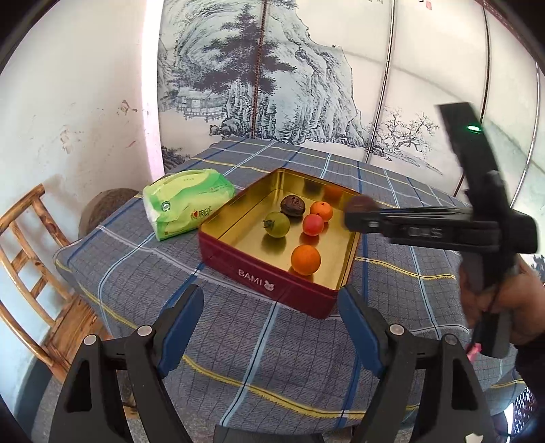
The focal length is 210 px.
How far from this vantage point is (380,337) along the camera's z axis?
0.066m

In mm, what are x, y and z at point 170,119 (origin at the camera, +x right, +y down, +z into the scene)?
(-477, -530, 810)

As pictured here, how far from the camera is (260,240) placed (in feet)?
0.982

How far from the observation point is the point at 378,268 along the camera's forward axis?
275 millimetres

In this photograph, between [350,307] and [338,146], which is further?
[338,146]

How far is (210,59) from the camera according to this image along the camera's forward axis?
61.3cm

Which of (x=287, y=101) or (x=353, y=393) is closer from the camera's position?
(x=353, y=393)

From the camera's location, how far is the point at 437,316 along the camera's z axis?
0.207 meters

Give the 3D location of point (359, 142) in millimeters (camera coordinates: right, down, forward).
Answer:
(364, -367, 752)

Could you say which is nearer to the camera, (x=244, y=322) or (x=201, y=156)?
(x=244, y=322)

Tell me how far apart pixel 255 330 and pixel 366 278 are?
164 mm

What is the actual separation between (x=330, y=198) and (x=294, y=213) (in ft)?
0.297

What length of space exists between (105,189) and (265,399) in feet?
3.264

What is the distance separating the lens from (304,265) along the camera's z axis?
0.239 metres

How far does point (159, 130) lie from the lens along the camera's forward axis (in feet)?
2.789

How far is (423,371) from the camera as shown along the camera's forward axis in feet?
0.489

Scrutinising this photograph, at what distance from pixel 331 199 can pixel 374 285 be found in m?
0.187

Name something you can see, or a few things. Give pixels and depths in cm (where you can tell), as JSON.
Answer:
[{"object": "green fruit", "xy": [278, 224], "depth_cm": 28.6}, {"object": "red tin", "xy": [259, 273], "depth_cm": 20.9}, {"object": "green tissue pack", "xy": [187, 201], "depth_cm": 27.2}, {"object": "wooden chair", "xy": [73, 329]}, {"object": "dark wrinkled fruit", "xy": [292, 205], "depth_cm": 34.1}]
